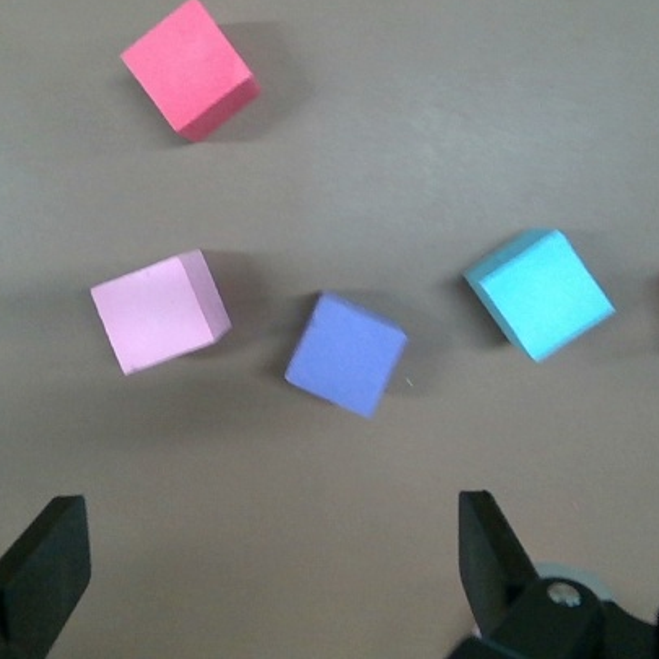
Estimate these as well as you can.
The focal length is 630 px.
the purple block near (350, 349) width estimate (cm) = 6.0
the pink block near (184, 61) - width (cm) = 5.8
